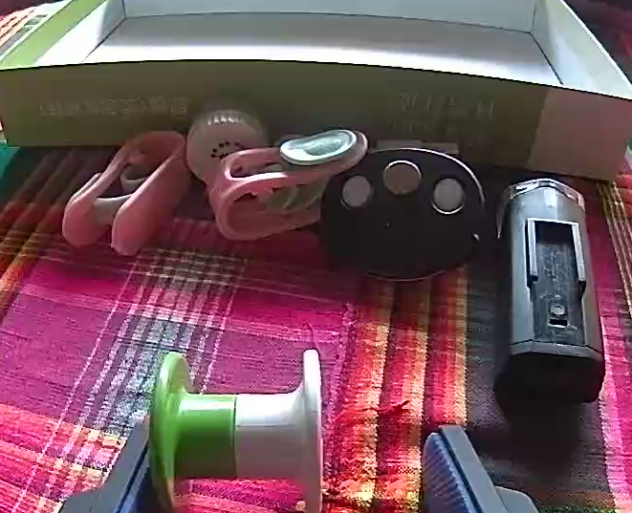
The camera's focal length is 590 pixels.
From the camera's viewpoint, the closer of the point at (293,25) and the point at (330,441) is the point at (330,441).
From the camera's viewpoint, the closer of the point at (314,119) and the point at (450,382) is the point at (450,382).
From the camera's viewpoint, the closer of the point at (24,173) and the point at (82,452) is the point at (82,452).
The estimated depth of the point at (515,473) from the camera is 4.7 inches.
